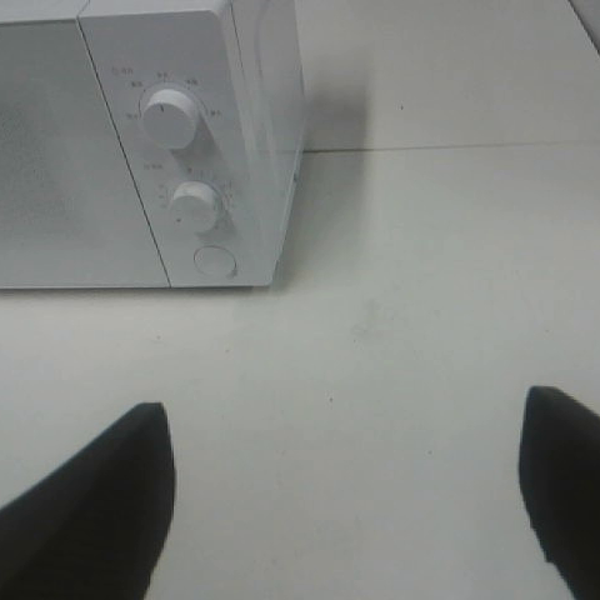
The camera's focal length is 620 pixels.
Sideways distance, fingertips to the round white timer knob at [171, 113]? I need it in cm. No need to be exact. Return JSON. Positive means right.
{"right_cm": -10}
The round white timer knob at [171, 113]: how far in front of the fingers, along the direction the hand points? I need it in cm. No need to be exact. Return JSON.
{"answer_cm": 34}
